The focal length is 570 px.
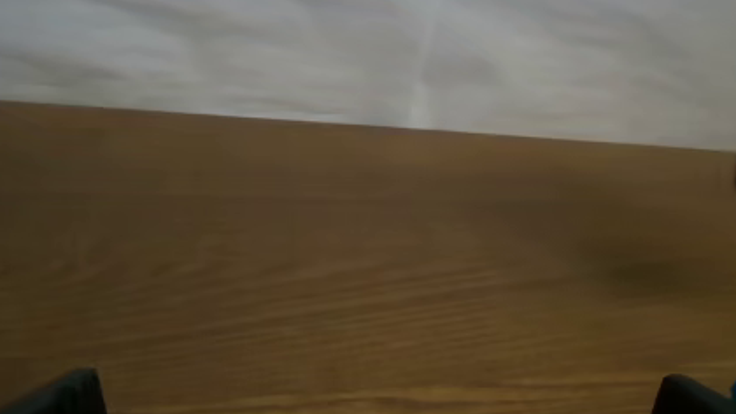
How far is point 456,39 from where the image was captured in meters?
0.63

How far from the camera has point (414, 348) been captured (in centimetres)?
36.5

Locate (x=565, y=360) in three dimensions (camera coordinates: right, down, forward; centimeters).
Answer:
(13.2, 10.2, 37.8)

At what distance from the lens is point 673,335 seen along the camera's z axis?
1.387 feet

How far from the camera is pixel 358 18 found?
59.3cm

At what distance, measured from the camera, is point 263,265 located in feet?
1.34

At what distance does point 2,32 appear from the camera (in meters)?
0.52

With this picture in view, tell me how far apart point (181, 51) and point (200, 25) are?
0.110ft

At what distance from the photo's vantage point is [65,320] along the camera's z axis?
33.3 cm

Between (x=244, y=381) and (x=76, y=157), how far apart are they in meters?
0.29

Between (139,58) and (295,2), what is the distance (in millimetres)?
166

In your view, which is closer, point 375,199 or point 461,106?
point 375,199

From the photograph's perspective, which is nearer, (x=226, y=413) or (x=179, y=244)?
(x=226, y=413)

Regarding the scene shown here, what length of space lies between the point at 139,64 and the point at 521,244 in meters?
0.41

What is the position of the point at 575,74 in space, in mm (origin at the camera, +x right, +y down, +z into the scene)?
(255, -162, 690)

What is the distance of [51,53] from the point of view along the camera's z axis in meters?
0.54

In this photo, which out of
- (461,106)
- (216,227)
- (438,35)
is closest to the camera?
(216,227)

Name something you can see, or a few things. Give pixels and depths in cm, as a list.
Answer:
- pale wall [351,6]: 58.4 cm
